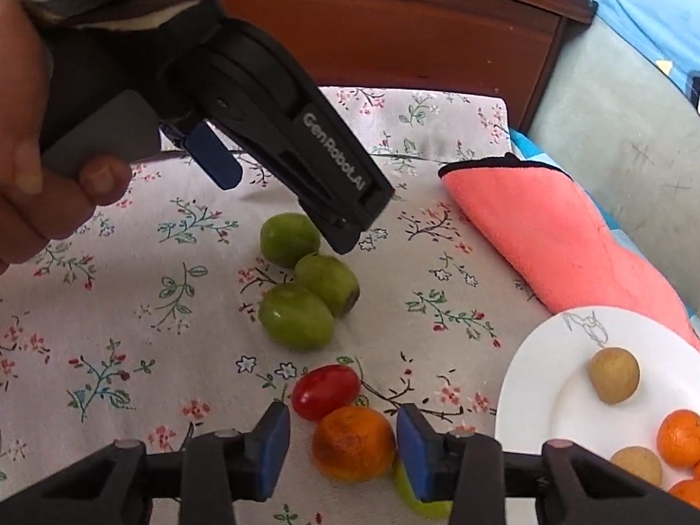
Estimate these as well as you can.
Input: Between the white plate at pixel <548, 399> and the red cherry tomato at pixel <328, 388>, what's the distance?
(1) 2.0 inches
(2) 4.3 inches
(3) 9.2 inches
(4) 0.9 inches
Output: (2)
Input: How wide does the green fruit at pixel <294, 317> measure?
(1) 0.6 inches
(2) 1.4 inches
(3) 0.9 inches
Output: (2)
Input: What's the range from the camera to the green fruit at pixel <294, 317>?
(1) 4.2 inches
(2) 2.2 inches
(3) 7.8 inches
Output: (3)
